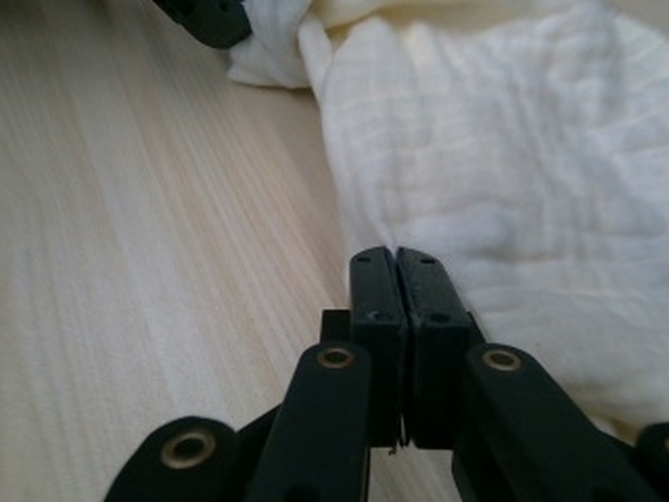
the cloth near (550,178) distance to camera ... 13 centimetres
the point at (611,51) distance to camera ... 15 centimetres
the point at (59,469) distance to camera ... 12 centimetres
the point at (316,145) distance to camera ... 16 centimetres
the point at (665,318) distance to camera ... 10 centimetres
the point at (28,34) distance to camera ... 20 centimetres
